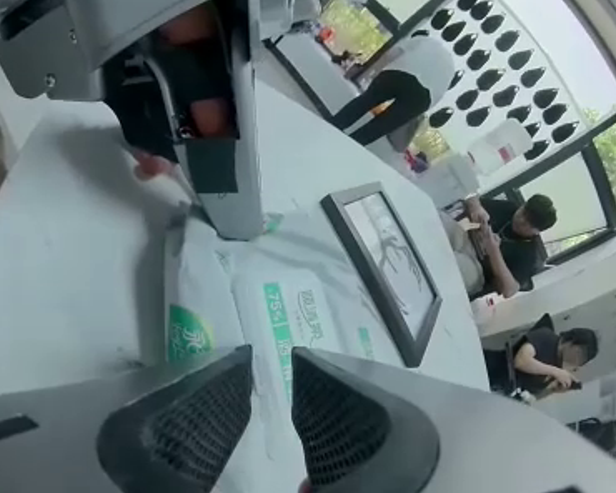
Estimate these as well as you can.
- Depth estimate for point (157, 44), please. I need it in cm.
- Roughly 6.4cm.
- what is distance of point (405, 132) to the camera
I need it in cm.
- Roughly 204.1cm.
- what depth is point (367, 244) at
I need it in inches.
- Roughly 11.1in.
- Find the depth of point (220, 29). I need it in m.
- Roughly 0.065m.
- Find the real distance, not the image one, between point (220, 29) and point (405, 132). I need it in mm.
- Roughly 2359mm.
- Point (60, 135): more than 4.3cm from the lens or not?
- Yes.
